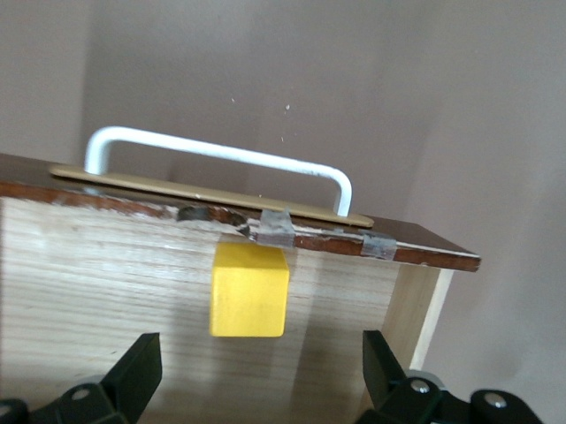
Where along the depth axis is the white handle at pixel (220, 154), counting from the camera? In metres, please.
0.209 metres, roughly.
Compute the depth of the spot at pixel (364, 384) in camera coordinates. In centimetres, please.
It's 30.1 centimetres away.
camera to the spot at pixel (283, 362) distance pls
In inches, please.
Roughly 11.3 inches.
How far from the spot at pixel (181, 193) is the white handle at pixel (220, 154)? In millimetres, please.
That's roughly 34 millimetres.
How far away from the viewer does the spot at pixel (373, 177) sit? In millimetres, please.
Depth: 380 millimetres.
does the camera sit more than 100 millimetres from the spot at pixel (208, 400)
Yes
